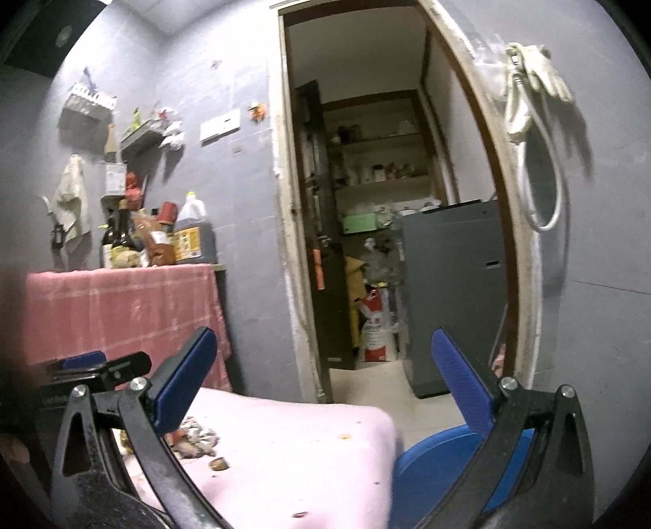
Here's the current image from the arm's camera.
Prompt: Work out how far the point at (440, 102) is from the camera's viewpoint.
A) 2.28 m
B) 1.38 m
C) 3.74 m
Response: B

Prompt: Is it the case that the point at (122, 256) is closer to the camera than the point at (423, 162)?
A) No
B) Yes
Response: B

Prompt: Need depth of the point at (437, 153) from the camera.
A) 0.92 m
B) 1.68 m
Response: B

